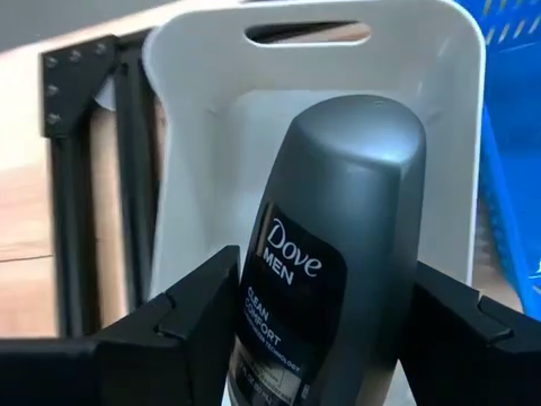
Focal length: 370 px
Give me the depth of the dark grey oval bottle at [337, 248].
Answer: Roughly 67 mm from the viewpoint.
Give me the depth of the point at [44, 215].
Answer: Roughly 272 mm from the viewpoint.
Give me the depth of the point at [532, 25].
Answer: Roughly 184 mm from the viewpoint.
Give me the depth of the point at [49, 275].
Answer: Roughly 267 mm from the viewpoint.
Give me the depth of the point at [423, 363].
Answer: Roughly 76 mm from the viewpoint.
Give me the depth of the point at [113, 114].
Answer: Roughly 256 mm from the viewpoint.
